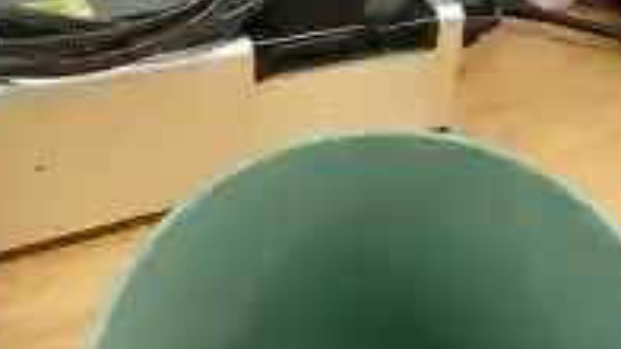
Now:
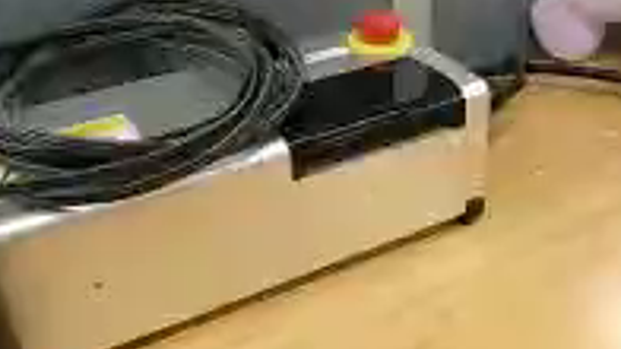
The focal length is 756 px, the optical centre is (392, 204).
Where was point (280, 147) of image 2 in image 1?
[243, 45]
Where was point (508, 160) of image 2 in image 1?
[477, 96]
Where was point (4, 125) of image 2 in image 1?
out of view
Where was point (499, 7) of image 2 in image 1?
out of view
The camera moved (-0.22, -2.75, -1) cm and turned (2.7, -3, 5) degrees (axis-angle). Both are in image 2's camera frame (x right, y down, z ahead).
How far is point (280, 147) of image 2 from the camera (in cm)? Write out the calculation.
In image 1: (243, 45)
Lens distortion: small
Without the rotation = (243, 45) rotated by (-2.7, 3, -5) degrees = (273, 95)
Shift in y = 95 − 147 = -52 px
Pixels from centre = 95 − 204 = -109 px
Depth = (focal length × move down − pixels from centre × move ahead) ÷ shift = (756 × (-2.75) − (-109) × (-1)) ÷ (-52) = (-2079 − 109) ÷ (-52) = -2188 ÷ (-52) = 42.1 cm
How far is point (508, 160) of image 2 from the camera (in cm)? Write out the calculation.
In image 1: (477, 96)
Lens distortion: small
Without the rotation = (477, 96) rotated by (-2.7, 3, -5) degrees = (508, 123)
Shift in y = 123 − 160 = -37 px
Pixels from centre = 123 − 204 = -81 px
Depth = (focal length × move down − pixels from centre × move ahead) ÷ shift = (756 × (-2.75) − (-81) × (-1)) ÷ (-37) = (-2079 − 81) ÷ (-37) = -2160 ÷ (-37) = 58.4 cm
